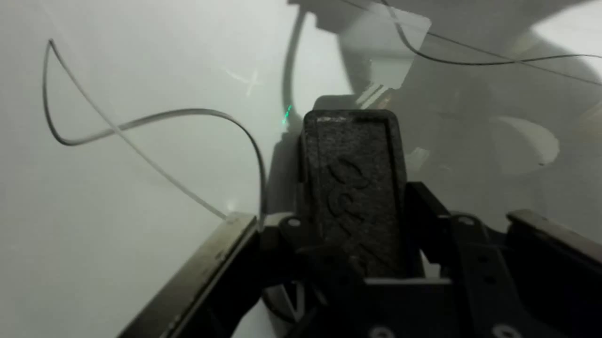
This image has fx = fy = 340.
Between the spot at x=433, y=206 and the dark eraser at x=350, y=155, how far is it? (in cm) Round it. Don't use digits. Five centimetres
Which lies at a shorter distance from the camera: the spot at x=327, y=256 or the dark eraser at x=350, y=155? The spot at x=327, y=256
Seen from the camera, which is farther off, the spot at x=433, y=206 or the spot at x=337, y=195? The spot at x=337, y=195
